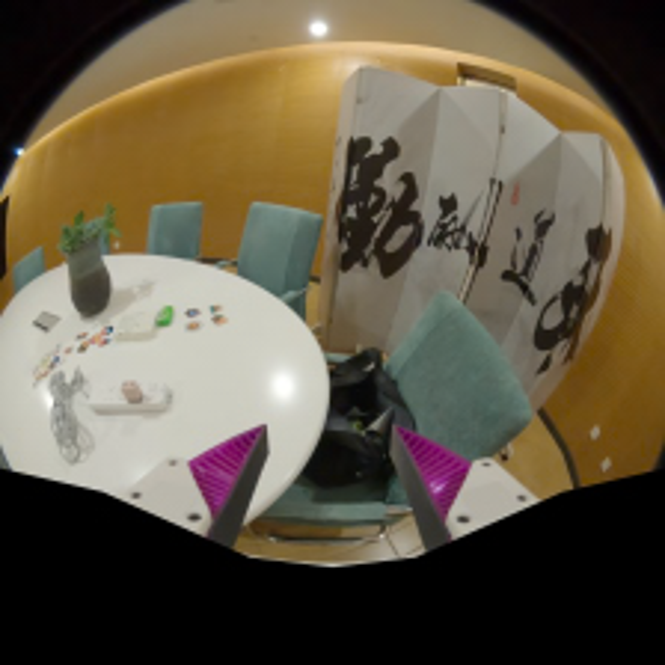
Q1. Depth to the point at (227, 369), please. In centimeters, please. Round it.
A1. Roughly 59 centimeters.

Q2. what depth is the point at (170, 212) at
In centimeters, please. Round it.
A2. Roughly 134 centimeters.

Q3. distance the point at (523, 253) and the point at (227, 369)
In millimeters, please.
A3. Roughly 1305 millimeters.

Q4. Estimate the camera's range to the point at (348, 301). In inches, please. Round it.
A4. Roughly 61 inches.

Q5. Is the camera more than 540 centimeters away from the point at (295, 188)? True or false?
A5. False.

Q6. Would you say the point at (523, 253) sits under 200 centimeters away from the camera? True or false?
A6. True.

